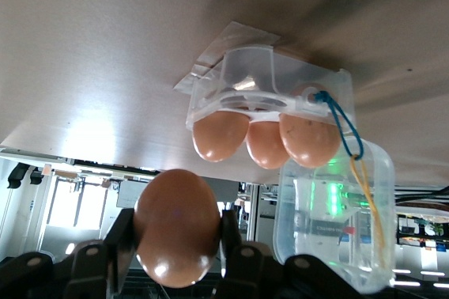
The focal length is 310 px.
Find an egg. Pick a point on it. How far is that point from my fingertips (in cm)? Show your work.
Where the fingertips would meet: pixel (179, 225), depth ≈ 16.4 cm
Egg: pixel (177, 219), depth ≈ 13.6 cm
Ahead = object depth − fingertip depth = 13.6 − 16.4 = -2.8 cm
Right of the fingertips ≈ 0.1 cm
Down from the fingertips ≈ -1.3 cm
Straight-line distance = √(ahead² + right² + down²) = √((-2.8)² + 0.1² + (-1.3)²) = 3.1 cm
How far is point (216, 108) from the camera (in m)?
0.190
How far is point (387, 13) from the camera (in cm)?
13.9
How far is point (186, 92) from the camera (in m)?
0.279
